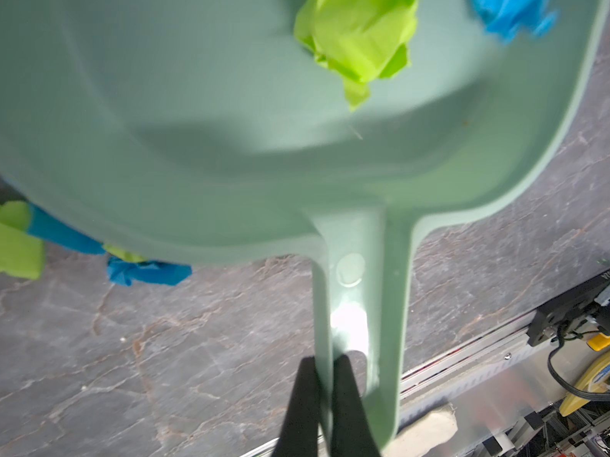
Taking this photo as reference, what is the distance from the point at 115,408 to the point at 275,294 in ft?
0.331

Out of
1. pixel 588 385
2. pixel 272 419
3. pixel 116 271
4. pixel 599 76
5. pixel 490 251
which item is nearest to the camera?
pixel 116 271

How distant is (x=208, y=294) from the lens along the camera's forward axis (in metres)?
0.117

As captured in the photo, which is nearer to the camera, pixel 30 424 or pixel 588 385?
pixel 30 424

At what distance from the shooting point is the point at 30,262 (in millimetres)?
76

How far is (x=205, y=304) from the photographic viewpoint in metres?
0.120

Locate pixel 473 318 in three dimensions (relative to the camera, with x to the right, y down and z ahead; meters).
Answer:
(0.144, 0.072, 0.214)

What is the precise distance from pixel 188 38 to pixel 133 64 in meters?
0.015

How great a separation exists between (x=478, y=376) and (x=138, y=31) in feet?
1.333

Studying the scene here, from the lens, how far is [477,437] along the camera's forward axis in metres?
0.512

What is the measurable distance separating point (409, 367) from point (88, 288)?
23.5 centimetres

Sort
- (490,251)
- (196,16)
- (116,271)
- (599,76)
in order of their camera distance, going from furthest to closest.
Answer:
(490,251) → (599,76) → (116,271) → (196,16)

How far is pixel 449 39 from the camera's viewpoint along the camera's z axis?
0.079 m

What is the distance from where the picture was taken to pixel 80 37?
0.206ft

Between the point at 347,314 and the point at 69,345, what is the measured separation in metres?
0.115

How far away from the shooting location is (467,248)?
0.157 m

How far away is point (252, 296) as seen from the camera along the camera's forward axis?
0.126 meters

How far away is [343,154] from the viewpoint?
3.48 inches

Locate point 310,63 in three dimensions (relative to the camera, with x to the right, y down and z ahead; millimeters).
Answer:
(2, -45, 75)

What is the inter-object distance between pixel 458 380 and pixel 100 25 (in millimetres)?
380

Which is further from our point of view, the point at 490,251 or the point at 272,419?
the point at 272,419

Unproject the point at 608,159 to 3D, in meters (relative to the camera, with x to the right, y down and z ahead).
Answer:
(0.193, -0.041, 0.153)

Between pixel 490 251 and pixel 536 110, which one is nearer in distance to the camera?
pixel 536 110
